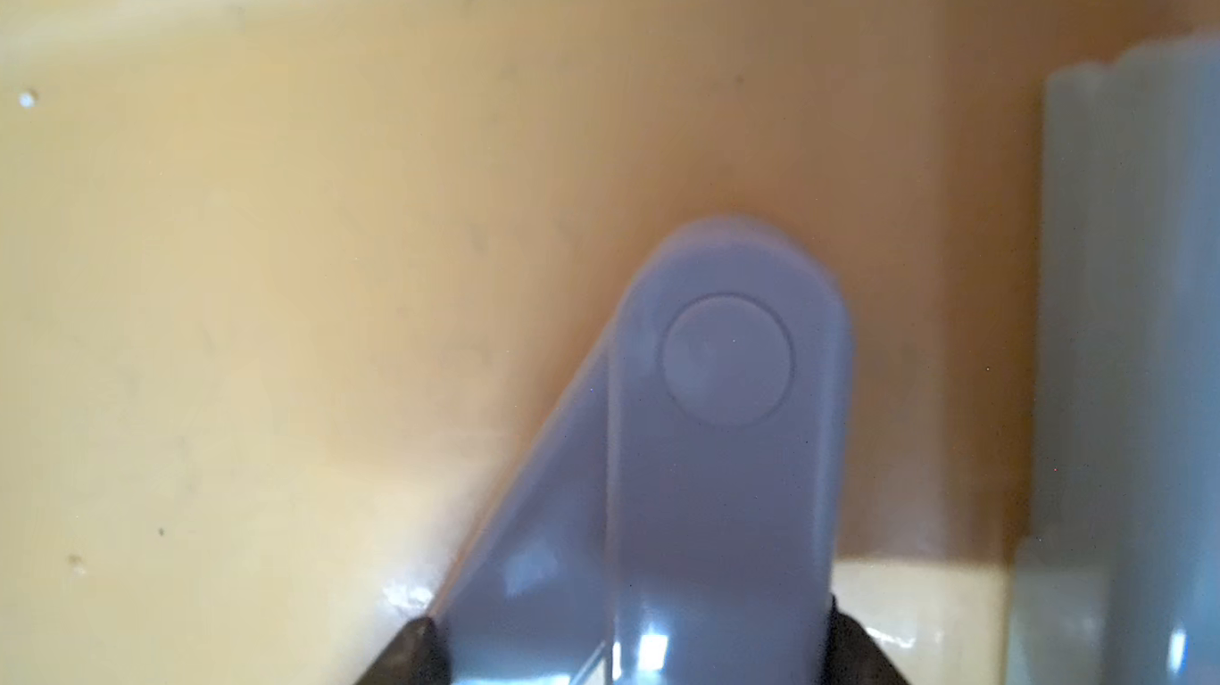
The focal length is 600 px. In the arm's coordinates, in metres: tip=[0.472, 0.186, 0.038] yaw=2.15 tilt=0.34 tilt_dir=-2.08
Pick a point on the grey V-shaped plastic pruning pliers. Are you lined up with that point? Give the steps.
Grey V-shaped plastic pruning pliers: pixel (721, 455)
Going straight down, the gripper lands at: (626, 642)
Error right in the picture ≈ 0.014 m
Error up in the picture ≈ 0.036 m
Picture right, in the arm's axes = (cos(yaw), sin(yaw)) = (cos(2.15), sin(2.15)) = (-0.547, 0.837)
Picture up, in the arm's axes = (-sin(yaw), cos(yaw)) = (-0.837, -0.547)
Move = error right × picture right + error up × picture up = 0.014 × (-0.547, 0.837) + 0.036 × (-0.837, -0.547) = (-0.038, -0.008) m
New position = tip + move = (0.472, 0.186) + (-0.038, -0.008) = (0.434, 0.178) m
Distance to move = √((-0.038)² + (-0.008)²) = 0.039 m
Lined up (within 0.02 m)? 0.039 ≥ 0.02, so no
